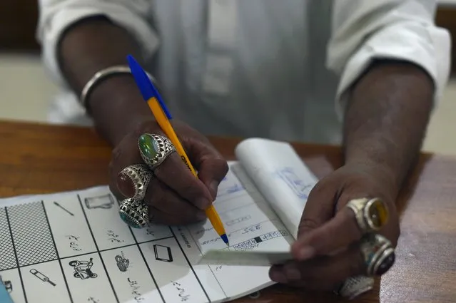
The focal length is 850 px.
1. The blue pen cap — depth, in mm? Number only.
548
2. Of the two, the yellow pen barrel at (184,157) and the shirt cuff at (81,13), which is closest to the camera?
yellow pen barrel
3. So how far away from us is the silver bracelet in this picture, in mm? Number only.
666
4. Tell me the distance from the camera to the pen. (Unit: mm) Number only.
550
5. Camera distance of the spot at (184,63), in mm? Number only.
784
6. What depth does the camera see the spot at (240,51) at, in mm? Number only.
754
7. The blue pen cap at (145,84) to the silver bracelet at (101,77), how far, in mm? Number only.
127
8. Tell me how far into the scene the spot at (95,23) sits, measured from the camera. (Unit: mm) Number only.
725
